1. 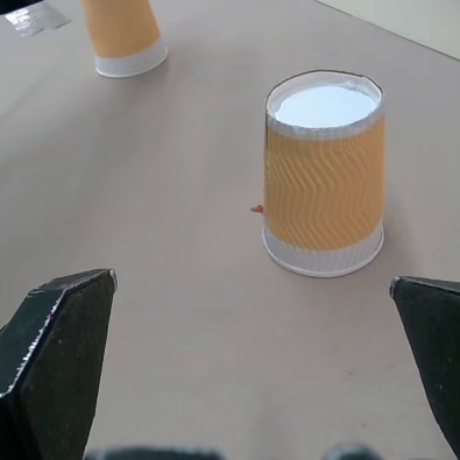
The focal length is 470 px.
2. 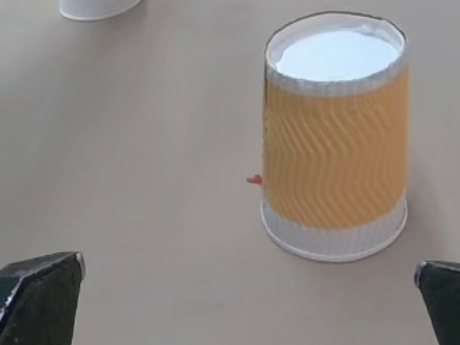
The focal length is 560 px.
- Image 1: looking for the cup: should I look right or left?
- right
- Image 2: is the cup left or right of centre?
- right
